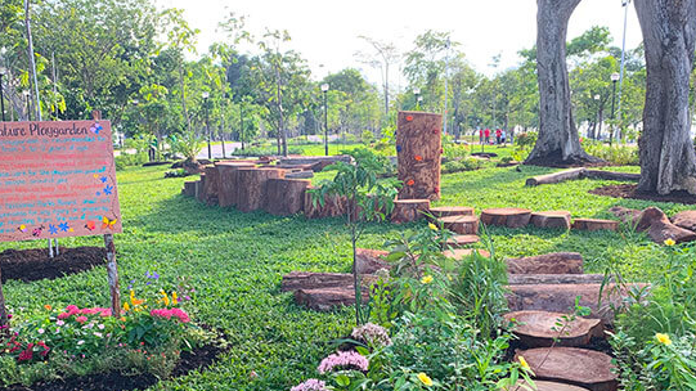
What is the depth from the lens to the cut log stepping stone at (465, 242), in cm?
601.2
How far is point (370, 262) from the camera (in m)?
5.145
